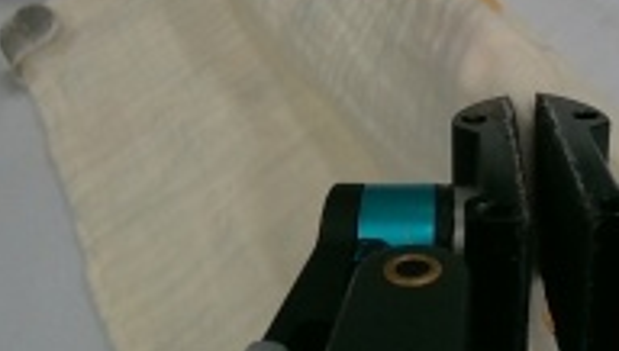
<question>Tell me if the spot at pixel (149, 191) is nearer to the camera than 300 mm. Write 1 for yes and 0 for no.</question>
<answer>1</answer>
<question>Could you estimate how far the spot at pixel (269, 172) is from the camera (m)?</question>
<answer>The z-distance from the camera to the spot at pixel (269, 172) is 0.239 m.</answer>
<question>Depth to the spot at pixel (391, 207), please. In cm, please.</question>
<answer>From where the picture was taken, the spot at pixel (391, 207) is about 8.6 cm away.</answer>
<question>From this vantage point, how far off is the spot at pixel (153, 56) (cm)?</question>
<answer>The spot at pixel (153, 56) appears at a camera distance of 30.3 cm.</answer>
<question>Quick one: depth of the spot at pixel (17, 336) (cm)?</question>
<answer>Relative to the camera, the spot at pixel (17, 336) sits at a depth of 24.3 cm.</answer>
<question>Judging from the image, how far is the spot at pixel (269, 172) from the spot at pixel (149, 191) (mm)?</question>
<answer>The distance separating the spot at pixel (269, 172) and the spot at pixel (149, 191) is roughly 45 mm.</answer>
